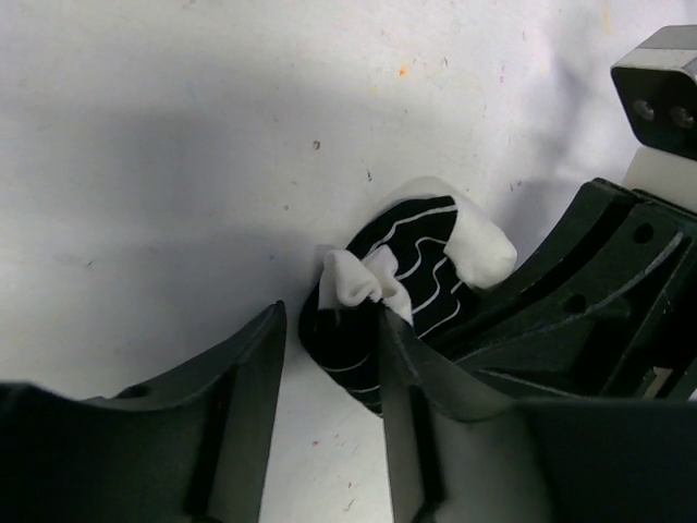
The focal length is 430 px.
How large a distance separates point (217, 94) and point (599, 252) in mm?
144

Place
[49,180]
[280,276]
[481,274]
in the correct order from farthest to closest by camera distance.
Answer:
[481,274] > [280,276] > [49,180]

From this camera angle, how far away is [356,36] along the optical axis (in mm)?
137

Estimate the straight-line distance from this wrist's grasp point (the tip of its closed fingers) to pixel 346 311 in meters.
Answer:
0.007

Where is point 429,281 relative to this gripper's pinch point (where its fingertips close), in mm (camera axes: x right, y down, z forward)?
(42, -10, 37)

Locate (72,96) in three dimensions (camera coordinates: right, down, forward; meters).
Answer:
(-0.065, -0.039, 0.099)

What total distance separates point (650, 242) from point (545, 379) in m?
0.066

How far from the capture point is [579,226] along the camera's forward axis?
17.3cm

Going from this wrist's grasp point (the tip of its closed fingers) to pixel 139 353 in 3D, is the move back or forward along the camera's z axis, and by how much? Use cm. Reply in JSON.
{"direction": "back", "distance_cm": 2.1}

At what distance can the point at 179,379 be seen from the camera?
83mm

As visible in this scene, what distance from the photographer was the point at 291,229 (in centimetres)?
14.6

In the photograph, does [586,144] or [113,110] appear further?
[586,144]

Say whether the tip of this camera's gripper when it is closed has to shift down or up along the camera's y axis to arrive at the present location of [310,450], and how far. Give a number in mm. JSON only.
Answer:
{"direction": "down", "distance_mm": 64}

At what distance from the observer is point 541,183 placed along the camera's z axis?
0.229 meters

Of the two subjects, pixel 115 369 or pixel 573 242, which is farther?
pixel 573 242

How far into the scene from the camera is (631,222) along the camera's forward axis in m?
0.153

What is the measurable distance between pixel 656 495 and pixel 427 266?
15.6 cm

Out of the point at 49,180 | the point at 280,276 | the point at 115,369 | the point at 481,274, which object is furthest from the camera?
the point at 481,274

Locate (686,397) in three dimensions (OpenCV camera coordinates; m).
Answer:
(0.127, 0.050, 0.157)

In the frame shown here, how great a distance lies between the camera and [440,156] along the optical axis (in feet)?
0.581

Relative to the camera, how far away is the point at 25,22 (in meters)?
0.090

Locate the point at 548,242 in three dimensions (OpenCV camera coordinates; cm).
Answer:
(8.6, -0.9, 18.2)

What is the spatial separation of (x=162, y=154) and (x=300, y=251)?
0.055 m

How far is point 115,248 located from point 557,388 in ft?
0.549

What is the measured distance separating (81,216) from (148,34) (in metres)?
0.048

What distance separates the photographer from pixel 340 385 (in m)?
0.167

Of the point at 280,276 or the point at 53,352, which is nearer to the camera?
the point at 53,352
